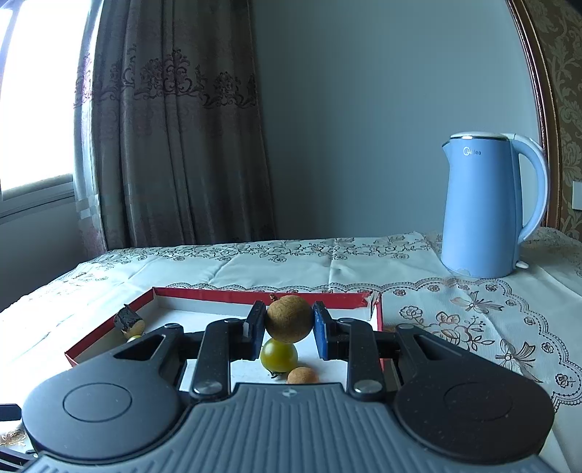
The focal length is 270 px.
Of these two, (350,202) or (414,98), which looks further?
(350,202)

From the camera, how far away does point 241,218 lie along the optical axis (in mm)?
1281

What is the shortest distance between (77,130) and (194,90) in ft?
1.583

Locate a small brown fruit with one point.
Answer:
(301, 374)

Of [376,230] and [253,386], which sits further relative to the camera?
[376,230]

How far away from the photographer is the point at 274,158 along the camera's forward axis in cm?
131.2

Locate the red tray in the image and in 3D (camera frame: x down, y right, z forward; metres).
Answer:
[108, 336], at (0.118, -0.228, 0.275)

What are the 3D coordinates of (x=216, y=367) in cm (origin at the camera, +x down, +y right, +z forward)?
(3.3, -1.9, 6.5)

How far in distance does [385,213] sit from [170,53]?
3.631 ft

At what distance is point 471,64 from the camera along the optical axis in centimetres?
66.8

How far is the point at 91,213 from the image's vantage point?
743 millimetres

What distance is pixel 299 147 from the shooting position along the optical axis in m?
1.221

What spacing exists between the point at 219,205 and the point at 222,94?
529 mm

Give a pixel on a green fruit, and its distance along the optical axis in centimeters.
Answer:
(278, 357), 22.8 centimeters

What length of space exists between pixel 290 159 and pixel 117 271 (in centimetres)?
94.7

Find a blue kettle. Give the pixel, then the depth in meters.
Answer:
[487,207], 0.334 meters

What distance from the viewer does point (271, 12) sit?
1.058 meters

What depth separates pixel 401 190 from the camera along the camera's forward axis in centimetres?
103.9

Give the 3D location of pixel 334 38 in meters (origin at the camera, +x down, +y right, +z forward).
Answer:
(-0.927, 0.206, 0.972)

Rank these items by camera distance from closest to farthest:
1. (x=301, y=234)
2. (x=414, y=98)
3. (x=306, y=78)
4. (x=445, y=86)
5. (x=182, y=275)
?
1. (x=182, y=275)
2. (x=445, y=86)
3. (x=414, y=98)
4. (x=306, y=78)
5. (x=301, y=234)

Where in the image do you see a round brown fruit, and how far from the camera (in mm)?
[288, 318], 124 mm

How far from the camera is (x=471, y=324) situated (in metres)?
0.254
